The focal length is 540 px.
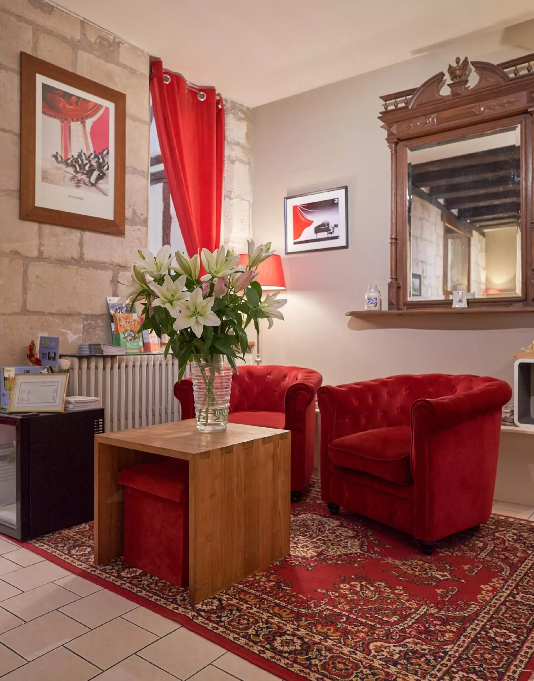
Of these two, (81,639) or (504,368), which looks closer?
(81,639)

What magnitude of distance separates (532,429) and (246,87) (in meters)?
3.54

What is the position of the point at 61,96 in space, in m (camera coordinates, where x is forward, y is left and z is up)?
(3.53, 1.35, 1.60)

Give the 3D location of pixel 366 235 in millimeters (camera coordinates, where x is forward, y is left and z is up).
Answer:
(4285, -797, 841)

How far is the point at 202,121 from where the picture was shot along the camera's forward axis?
4613 millimetres

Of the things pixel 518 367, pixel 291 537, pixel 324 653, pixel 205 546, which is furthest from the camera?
pixel 518 367

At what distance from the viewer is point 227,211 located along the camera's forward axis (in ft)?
16.1

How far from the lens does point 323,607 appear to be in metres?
2.08

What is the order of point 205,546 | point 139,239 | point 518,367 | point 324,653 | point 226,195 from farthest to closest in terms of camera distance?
point 226,195 → point 139,239 → point 518,367 → point 205,546 → point 324,653

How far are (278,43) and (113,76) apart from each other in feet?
3.99

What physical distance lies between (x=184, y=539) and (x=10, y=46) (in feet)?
9.99

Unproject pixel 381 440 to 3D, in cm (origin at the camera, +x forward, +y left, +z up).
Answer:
(292, -62, -55)

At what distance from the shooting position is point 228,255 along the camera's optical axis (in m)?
2.32

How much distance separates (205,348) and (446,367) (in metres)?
2.20

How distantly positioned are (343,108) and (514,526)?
3363 millimetres

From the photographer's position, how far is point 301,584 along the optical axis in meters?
2.27

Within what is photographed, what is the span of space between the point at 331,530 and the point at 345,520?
0.60 ft

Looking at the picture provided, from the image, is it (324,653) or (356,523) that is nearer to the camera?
(324,653)

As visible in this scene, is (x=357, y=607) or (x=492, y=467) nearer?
(x=357, y=607)

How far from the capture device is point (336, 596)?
2162mm

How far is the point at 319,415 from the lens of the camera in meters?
4.17

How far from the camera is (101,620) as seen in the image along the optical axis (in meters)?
1.97

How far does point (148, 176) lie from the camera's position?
418cm
